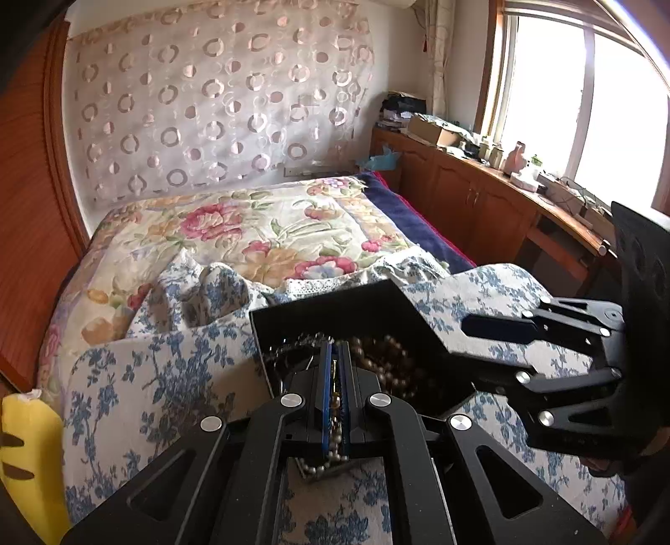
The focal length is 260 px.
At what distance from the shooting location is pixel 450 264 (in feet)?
2.782

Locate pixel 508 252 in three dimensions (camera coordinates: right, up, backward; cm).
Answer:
(93.5, 17.8, -114.5)

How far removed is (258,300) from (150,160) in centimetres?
168.3

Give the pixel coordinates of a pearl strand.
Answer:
(333, 445)

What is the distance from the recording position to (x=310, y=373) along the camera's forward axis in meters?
0.102

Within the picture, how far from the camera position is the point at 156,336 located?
217 mm

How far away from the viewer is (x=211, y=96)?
1258 millimetres

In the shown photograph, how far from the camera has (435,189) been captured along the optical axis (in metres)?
1.524

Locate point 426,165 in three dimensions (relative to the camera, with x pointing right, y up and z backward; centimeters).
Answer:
(62.5, 80.7, -153.1)

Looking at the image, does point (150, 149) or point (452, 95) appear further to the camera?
point (452, 95)

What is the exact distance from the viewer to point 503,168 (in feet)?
4.035

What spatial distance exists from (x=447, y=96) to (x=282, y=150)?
4.651 feet

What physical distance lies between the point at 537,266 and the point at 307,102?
1975 mm

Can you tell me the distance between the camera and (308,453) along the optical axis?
0.220 feet

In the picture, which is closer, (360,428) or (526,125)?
(360,428)

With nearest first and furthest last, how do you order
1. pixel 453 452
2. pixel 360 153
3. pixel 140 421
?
1. pixel 453 452
2. pixel 140 421
3. pixel 360 153

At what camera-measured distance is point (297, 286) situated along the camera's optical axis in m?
0.647

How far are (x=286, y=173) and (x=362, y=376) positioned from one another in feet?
6.820
